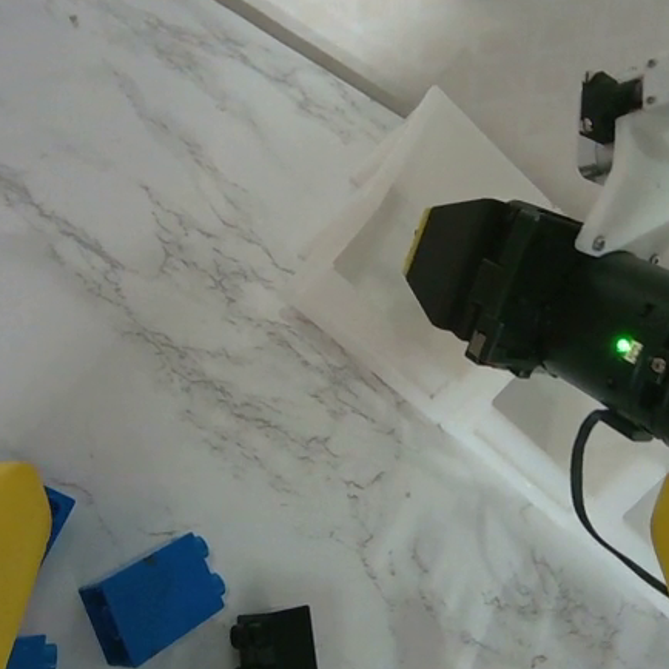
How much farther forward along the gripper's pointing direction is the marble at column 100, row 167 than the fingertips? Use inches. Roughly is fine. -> 10 inches
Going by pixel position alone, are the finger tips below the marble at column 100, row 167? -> yes
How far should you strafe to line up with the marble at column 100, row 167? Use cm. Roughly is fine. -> left: 13 centimeters
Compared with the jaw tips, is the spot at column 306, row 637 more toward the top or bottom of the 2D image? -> bottom
